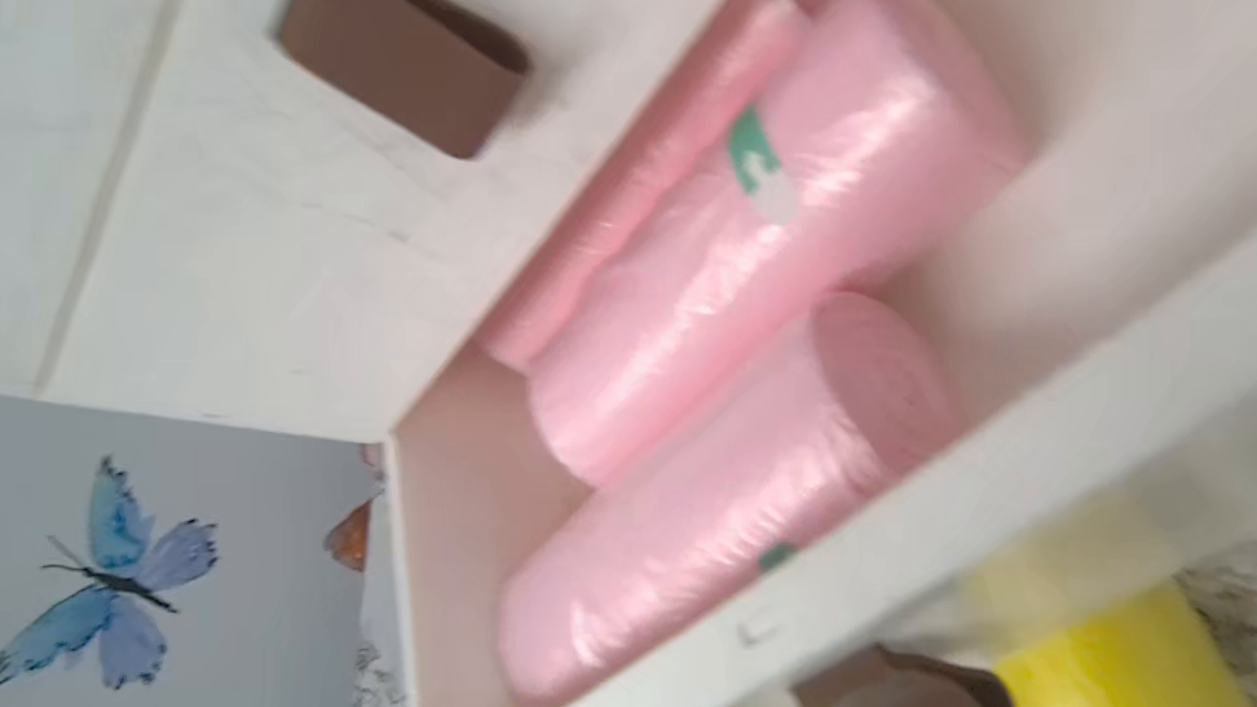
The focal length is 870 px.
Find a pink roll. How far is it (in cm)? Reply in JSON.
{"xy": [834, 414], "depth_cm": 16.2}
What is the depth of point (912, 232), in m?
0.181
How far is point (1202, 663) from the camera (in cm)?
20.2
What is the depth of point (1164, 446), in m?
0.098
